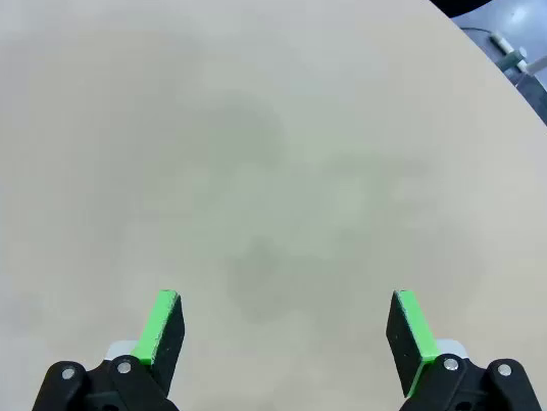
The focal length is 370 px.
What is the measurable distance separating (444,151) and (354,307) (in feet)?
0.51

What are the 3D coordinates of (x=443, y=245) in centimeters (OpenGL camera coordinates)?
(14.3, -3.4, -28.8)

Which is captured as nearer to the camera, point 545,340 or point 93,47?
point 93,47

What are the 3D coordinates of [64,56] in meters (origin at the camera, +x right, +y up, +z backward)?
(-0.170, 0.120, -0.250)

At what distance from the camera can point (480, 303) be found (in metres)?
0.29

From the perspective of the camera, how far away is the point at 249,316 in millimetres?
256

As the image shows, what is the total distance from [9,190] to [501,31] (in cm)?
203.3

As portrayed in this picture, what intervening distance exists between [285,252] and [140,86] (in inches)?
6.51

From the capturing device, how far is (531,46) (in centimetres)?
150.9

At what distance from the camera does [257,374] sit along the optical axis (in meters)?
0.25

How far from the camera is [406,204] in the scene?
0.29m

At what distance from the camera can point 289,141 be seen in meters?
0.27

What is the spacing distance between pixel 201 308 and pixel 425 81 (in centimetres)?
26.9

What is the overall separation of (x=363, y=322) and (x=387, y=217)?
84 millimetres

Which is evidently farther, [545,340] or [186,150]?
[545,340]

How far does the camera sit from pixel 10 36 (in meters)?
0.24

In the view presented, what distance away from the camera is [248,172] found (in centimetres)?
26.7

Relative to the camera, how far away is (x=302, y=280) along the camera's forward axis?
10.43 inches

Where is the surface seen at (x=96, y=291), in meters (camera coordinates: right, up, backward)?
(-0.126, -0.062, -0.239)

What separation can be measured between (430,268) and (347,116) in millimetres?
142

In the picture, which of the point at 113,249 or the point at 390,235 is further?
the point at 390,235
